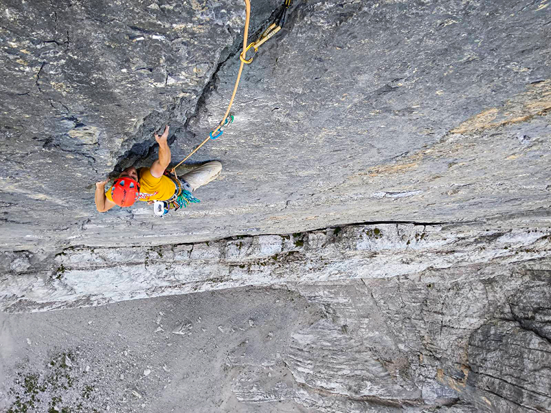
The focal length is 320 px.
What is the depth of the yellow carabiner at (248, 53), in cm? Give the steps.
Edge pixels: (255, 44), (239, 59)
Real size ≈ 14.2 cm
Size in pixels = √((255 − 239)² + (59 − 44)²) = 22 px
Depth = focal length × real size / size in pixels = 320 × 14.2 / 22 = 206.5 cm
